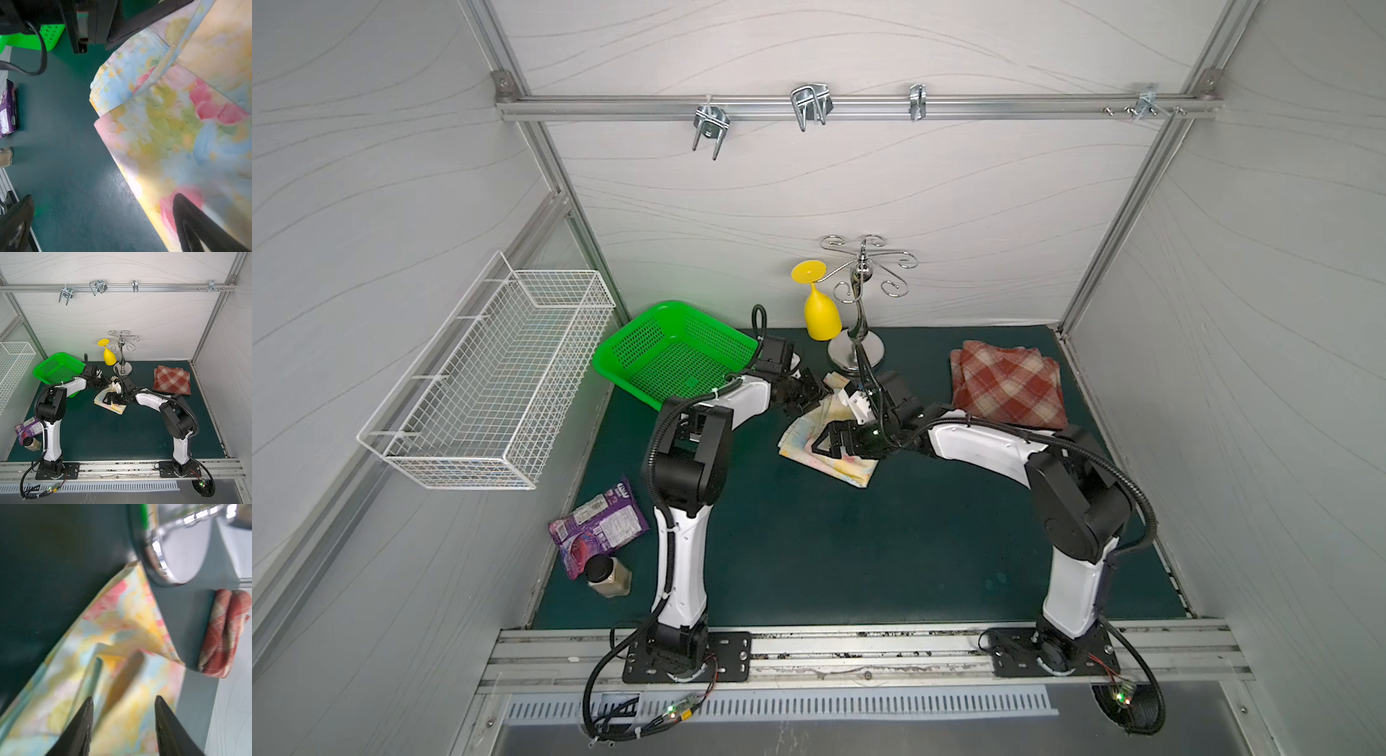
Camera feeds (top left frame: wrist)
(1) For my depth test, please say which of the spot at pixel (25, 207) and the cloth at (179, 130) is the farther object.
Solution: the cloth at (179, 130)
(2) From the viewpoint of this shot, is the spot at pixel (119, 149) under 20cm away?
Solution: yep
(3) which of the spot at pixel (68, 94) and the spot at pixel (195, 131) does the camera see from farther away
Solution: The spot at pixel (68, 94) is further away.
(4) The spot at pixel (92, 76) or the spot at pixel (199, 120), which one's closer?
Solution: I'd say the spot at pixel (199, 120).
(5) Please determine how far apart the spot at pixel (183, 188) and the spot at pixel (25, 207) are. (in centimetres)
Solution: About 11.3cm, straight-line.
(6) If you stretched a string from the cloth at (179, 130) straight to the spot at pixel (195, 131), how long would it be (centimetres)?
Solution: About 1.2cm, straight-line.
